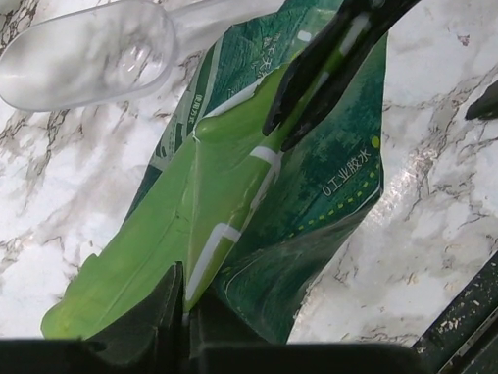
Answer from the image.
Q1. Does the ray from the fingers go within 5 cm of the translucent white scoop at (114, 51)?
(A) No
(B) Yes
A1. (A)

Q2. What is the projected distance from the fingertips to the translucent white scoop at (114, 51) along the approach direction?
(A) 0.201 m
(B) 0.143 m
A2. (A)

